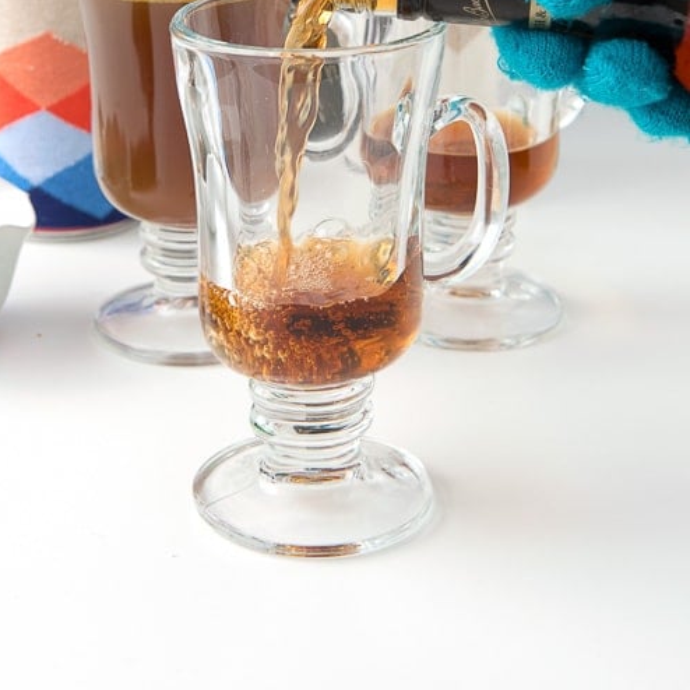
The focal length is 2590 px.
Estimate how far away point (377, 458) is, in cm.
76.9
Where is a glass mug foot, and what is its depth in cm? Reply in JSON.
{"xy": [313, 478], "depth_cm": 75.8}
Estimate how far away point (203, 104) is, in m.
0.74
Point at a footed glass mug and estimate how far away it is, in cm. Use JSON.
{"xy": [319, 256], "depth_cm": 74.4}
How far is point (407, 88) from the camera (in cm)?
72.9
